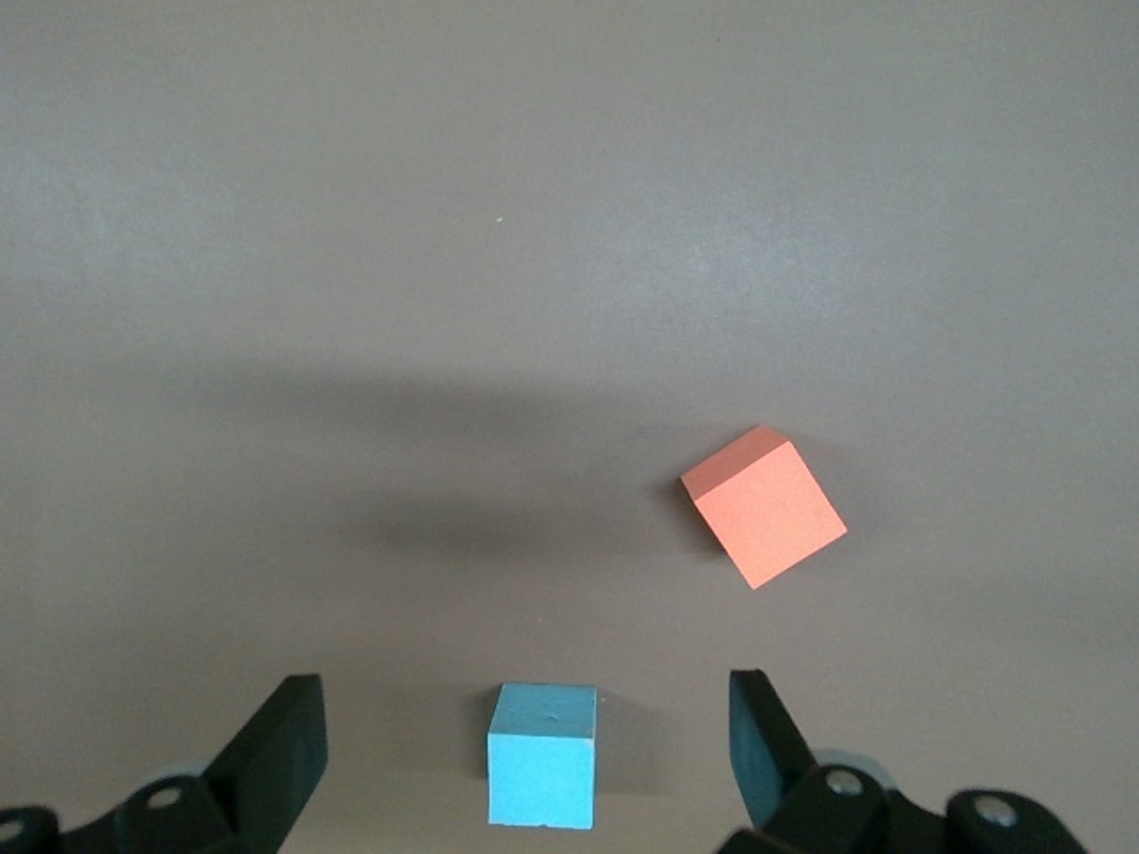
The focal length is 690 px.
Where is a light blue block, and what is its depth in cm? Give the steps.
Position in the image: (543, 728)
Opposite edges: (487, 753), (594, 757)
Size in pixels = sqrt((594 - 487)**2 + (757 - 753)**2) = 107 px
Physical size ~ 6.2 cm
Depth = focal length * physical size / size in pixels = 690 * 6.2 / 107 = 40.0 cm
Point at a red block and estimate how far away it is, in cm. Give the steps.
Position in the image: (757, 497)
Opposite edges: (726, 446), (800, 561)
Size in pixels = sqrt((800 - 726)**2 + (561 - 446)**2) = 137 px
Physical size ~ 7.7 cm
Depth = focal length * physical size / size in pixels = 690 * 7.7 / 137 = 38.8 cm
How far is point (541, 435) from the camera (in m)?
0.422
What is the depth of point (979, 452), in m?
0.411
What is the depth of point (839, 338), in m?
0.405
